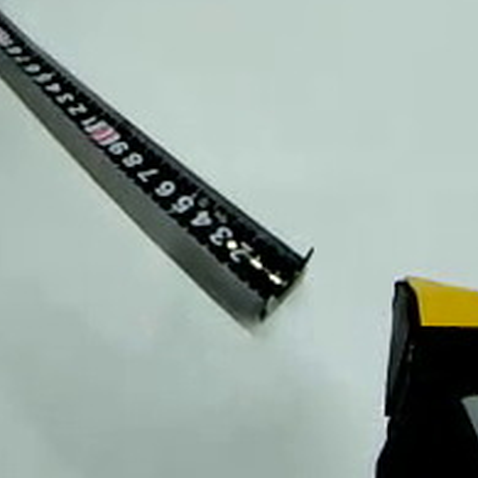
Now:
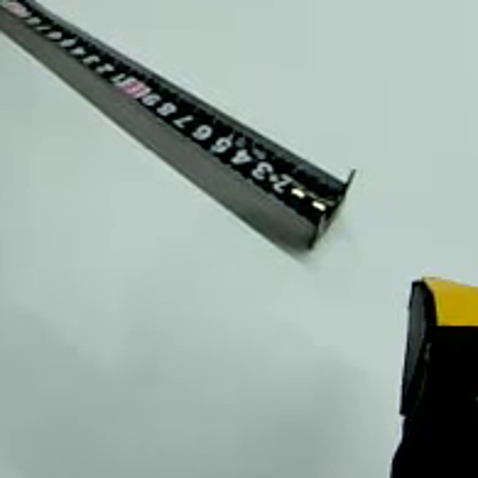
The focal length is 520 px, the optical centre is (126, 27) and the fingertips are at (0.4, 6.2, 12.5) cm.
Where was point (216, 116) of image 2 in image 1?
[182, 172]
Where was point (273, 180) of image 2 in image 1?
[231, 247]
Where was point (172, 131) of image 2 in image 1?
[135, 185]
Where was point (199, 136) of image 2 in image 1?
[162, 192]
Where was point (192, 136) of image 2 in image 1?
[154, 192]
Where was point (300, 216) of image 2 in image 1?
[252, 290]
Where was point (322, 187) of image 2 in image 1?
[280, 259]
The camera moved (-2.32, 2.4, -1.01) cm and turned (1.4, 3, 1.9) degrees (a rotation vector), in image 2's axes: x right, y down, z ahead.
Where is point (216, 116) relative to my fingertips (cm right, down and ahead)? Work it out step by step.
Same point in image 1: (182, 172)
Lens distortion: small
Corrected for the turn = (182, 172) rotated by (-1.4, -3, -1.9) degrees = (160, 184)
Parallax in y = 184 - 116 = 68 px
Pixels from centre = 184 - 27 = 157 px
Depth = (focal length × move down - pixels from centre × move ahead) / parallax = (520 × 2.4 - 157 × (-1.01)) / 68 = (1248 - (-158.57)) / 68 = 1406.57 / 68 = 20.7 cm
Right of the camera = (x - centre x) × depth / focal length = (216 - 126) × 20.7 / 520 = 3.6 cm
Down from the camera = (y - centre y) × depth / focal length = (116 - 27) × 20.7 / 520 = 3.5 cm
Offset = (right, down, depth) - fingertips = (3.6, 3.5, 20.7) - (0.4, 6.2, 12.5) = (3.2, -2.7, 8.2) cm
Between the fingers? no
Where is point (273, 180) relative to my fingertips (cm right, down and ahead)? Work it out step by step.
Same point in image 1: (231, 247)
Lens distortion: too large to triangulate
Estimated depth ≈ 17.9 cm
Right of the camera ≈ 5.4 cm
Down from the camera ≈ 5.6 cm
Offset = (right, down, depth) - fingertips = (5.4, 5.6, 17.9) - (0.4, 6.2, 12.5) = (5.0, -0.6, 5.4) cm
Between the fingers? no
